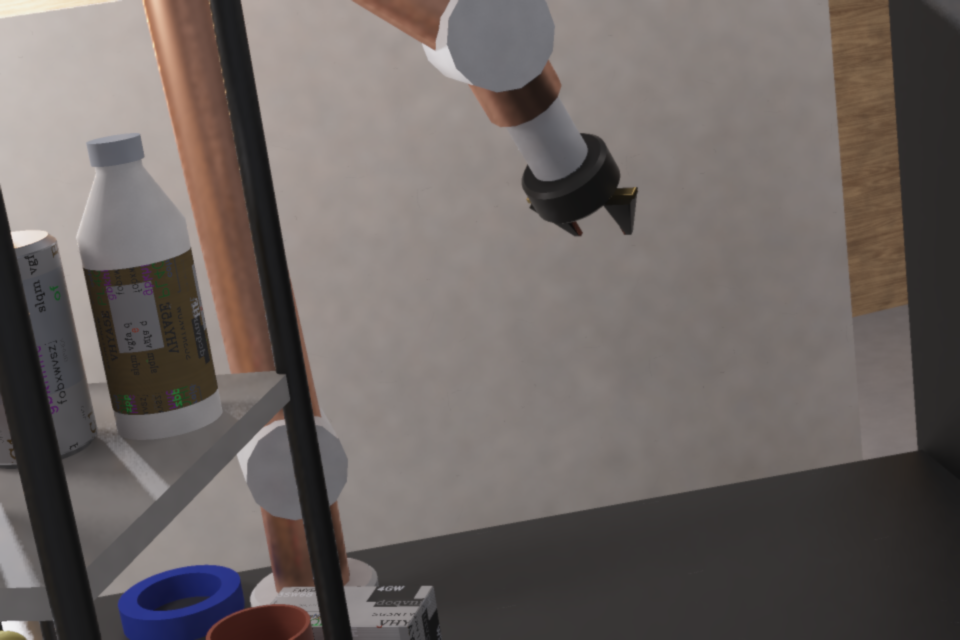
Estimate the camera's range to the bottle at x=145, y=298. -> 0.85 m or so.
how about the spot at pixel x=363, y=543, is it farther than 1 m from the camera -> yes
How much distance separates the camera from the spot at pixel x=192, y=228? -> 1.61 m from the camera.
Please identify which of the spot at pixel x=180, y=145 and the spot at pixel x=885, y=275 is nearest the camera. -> That would be the spot at pixel x=180, y=145.
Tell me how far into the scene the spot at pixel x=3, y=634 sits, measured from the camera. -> That's 1.30 m.
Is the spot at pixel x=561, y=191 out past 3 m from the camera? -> no
